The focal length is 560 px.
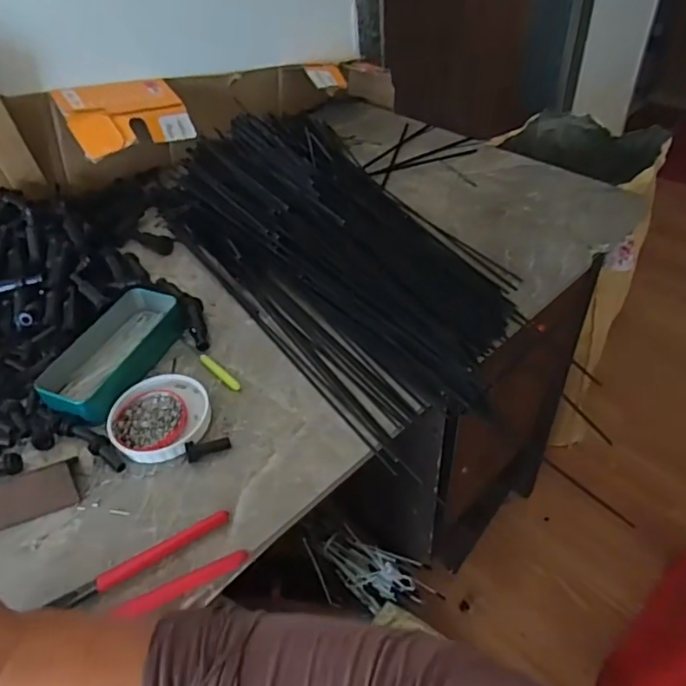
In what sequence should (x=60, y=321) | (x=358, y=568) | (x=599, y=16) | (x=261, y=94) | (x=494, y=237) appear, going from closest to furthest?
(x=60, y=321)
(x=494, y=237)
(x=261, y=94)
(x=358, y=568)
(x=599, y=16)

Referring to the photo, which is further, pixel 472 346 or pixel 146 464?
pixel 472 346

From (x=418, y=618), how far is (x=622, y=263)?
0.77m

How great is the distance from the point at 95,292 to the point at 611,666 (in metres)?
1.12

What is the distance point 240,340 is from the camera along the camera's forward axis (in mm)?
602

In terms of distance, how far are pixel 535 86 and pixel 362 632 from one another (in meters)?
2.04

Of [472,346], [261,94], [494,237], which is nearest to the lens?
[472,346]

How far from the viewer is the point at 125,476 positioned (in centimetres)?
48.3

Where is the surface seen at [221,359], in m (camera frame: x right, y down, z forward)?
(-0.126, 0.018, 0.583)

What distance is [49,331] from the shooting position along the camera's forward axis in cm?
60.4

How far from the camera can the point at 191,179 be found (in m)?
0.80

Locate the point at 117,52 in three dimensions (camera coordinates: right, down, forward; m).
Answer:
(-0.421, -0.543, 1.047)

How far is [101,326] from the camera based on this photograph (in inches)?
23.39

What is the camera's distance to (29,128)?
2.551ft

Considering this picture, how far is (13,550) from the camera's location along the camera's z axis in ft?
1.44

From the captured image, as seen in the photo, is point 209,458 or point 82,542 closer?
point 82,542

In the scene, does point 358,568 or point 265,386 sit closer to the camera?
point 265,386

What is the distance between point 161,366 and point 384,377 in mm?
228

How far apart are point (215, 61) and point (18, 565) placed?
1.02 m

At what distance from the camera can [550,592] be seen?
1.17m

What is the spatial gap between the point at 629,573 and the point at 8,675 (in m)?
1.26

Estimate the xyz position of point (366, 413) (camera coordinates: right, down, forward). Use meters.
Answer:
(0.022, 0.065, 0.513)

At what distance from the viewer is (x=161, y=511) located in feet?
1.49
